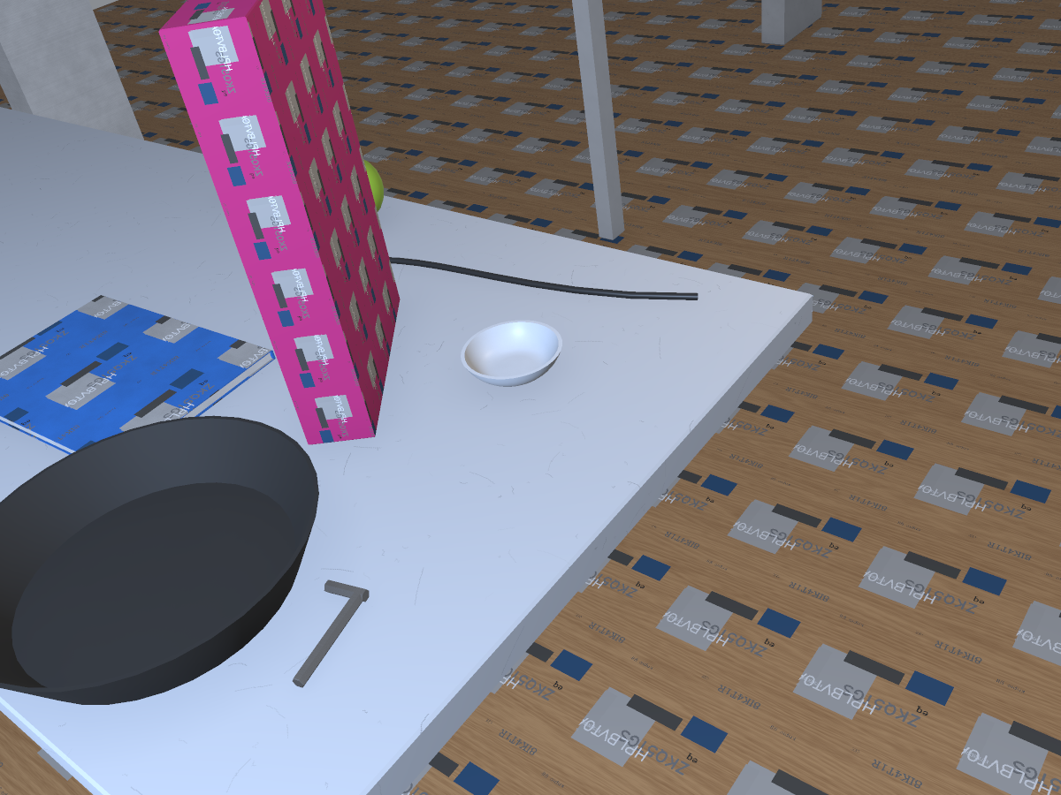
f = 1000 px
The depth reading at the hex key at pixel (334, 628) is 59.9 centimetres.
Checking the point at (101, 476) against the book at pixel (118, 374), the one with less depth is the point at (101, 476).
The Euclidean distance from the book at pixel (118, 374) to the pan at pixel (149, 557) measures 24.6 centimetres.
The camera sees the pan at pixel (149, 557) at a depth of 67.8 centimetres.
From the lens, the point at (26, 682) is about 59.2 centimetres away.
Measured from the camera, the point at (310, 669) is 57.9 centimetres away.
